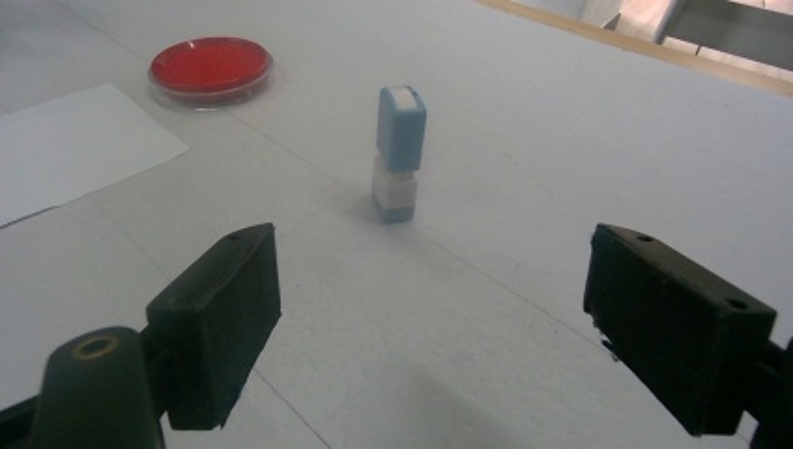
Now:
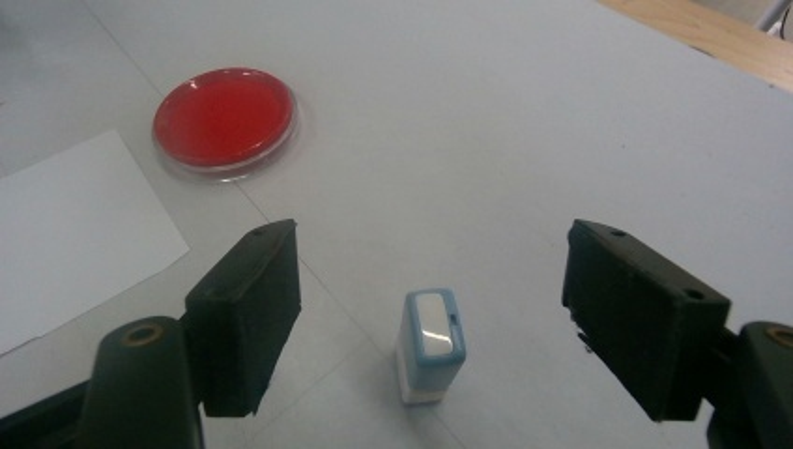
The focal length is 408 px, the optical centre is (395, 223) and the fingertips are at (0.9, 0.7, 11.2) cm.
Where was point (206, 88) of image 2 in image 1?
[196, 48]
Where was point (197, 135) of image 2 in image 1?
[190, 73]
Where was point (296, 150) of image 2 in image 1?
[273, 91]
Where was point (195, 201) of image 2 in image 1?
[190, 120]
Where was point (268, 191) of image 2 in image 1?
[253, 114]
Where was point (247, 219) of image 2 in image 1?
[238, 130]
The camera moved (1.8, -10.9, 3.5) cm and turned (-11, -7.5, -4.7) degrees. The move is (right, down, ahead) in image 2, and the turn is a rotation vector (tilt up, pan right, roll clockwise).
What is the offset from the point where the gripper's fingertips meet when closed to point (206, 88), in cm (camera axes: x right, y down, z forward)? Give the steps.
Match in image 1: (196, 48)
Lens distortion: small
Without the rotation = (196, 48) rotated by (11, 7.5, 4.7) degrees = (260, -57)
Shift in y = -57 - 88 = -145 px
Pixels from centre = -57 - 223 = -280 px
Depth = (focal length * move down - pixels from centre * move ahead) / shift = (408 * (-10.9) - (-280) * 3.5) / (-145) = (-4447.2 - (-980)) / (-145) = -3467.2 / (-145) = 23.9 cm
Right of the camera ≈ -11.2 cm
Down from the camera ≈ -8.0 cm
Offset = (right, down, depth) - fingertips = (-11.2, -8.0, 23.9) - (0.9, 0.7, 11.2) = (-12.1, -8.7, 12.7) cm
Between the fingers? no
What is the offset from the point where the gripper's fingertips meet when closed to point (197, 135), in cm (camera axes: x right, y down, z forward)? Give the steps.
Match in image 1: (190, 73)
Lens distortion: small
Without the rotation = (190, 73) rotated by (11, 7.5, 4.7) degrees = (253, -28)
Shift in y = -28 - 135 = -163 px
Pixels from centre = -28 - 223 = -251 px
Depth = (focal length * move down - pixels from centre * move ahead) / shift = (408 * (-10.9) - (-251) * 3.5) / (-163) = (-4447.2 - (-878.5)) / (-163) = -3568.7 / (-163) = 21.9 cm
Right of the camera = (x - centre x) * depth / focal length = (197 - 395) * 21.9 / 408 = -10.6 cm
Down from the camera = (y - centre y) * depth / focal length = (135 - 223) * 21.9 / 408 = -4.7 cm
Offset = (right, down, depth) - fingertips = (-10.6, -4.7, 21.9) - (0.9, 0.7, 11.2) = (-11.5, -5.4, 10.7) cm
Between the fingers? no
